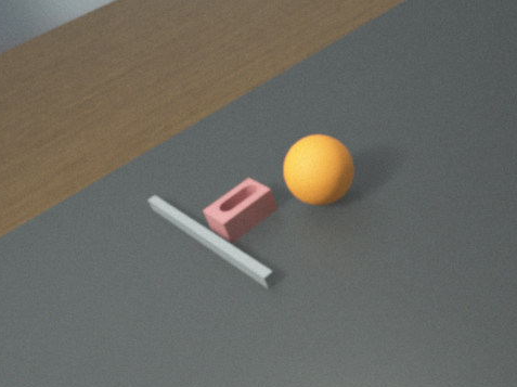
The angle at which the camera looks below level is 34 degrees.
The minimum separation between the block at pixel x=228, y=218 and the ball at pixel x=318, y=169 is 20 millimeters.
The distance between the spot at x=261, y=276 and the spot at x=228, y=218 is 90 millimeters.
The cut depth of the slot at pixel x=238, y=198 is 15 millimeters.
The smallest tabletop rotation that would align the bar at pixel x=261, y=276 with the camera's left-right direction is 51 degrees.
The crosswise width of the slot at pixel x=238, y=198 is 21 millimeters.
